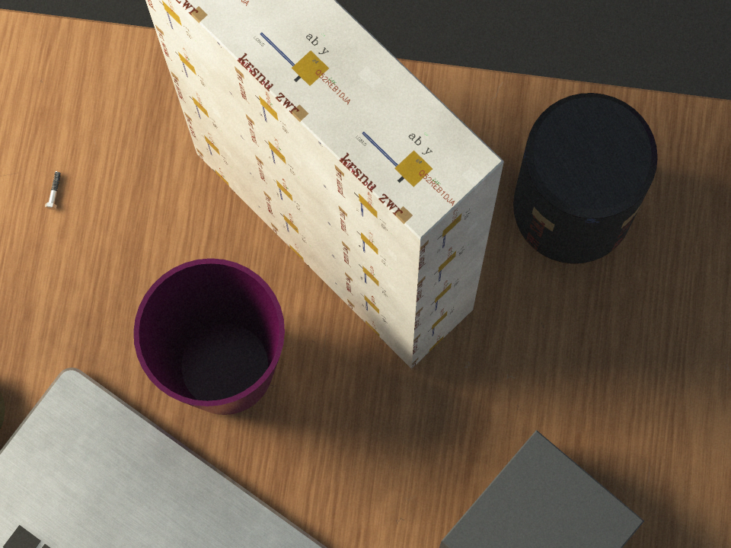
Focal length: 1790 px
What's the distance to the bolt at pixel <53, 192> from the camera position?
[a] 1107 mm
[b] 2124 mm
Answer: a
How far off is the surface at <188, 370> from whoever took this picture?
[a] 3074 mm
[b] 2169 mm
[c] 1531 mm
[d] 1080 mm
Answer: d
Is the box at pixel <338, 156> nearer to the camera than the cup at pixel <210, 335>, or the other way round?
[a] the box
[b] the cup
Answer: a
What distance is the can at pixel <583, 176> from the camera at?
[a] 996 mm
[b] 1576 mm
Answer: a
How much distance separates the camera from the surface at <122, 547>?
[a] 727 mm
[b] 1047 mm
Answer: b
